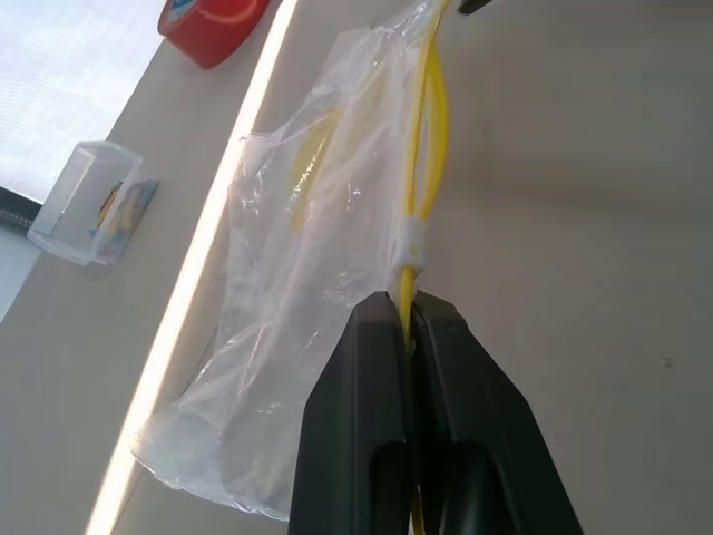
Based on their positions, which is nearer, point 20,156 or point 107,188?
point 107,188

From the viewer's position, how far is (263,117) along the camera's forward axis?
0.32 metres

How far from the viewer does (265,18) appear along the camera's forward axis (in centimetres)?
38.7

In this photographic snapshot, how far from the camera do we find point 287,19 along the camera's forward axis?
0.36 m

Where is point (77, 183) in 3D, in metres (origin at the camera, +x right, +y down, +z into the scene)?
(-0.274, -0.086, 0.427)

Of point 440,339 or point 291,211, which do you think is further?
point 291,211

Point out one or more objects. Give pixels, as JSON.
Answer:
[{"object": "clear plastic bag", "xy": [300, 280]}]

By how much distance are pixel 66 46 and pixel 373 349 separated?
84.9 centimetres

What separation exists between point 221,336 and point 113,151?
23.7 cm

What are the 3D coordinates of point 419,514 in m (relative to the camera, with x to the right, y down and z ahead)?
(0.010, 0.038, 0.068)

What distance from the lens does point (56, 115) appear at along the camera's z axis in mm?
705

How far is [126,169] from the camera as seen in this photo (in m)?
0.39

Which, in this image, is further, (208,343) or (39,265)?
(39,265)

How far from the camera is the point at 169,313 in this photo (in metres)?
0.30

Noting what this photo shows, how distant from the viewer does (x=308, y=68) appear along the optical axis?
1.000 feet

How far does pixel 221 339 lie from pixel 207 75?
293 mm

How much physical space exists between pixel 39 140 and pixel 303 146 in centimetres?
67.7

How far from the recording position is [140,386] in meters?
0.29
